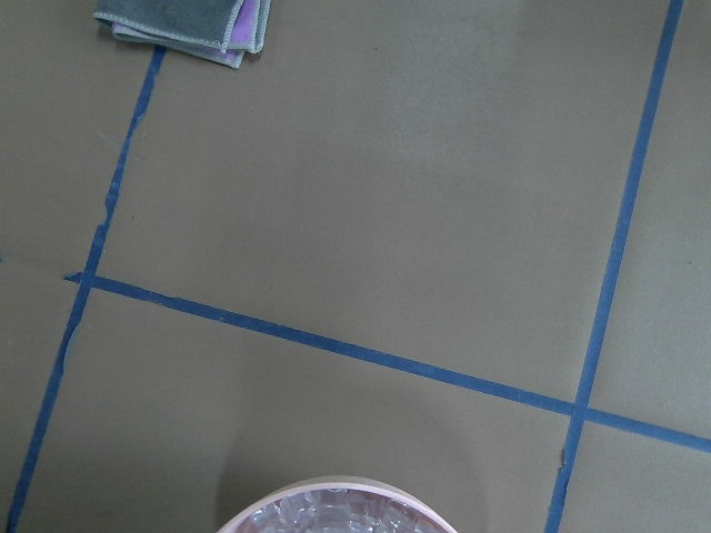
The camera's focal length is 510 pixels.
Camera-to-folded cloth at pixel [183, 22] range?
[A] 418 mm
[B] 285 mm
A
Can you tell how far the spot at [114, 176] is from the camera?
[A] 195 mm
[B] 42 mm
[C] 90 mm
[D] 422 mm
D
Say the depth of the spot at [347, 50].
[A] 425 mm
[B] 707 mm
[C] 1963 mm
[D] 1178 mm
A
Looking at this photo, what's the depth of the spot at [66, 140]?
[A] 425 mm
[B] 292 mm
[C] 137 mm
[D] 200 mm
A
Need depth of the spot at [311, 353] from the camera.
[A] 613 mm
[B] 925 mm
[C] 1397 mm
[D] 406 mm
D
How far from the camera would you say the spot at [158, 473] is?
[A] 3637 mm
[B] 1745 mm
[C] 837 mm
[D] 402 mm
D
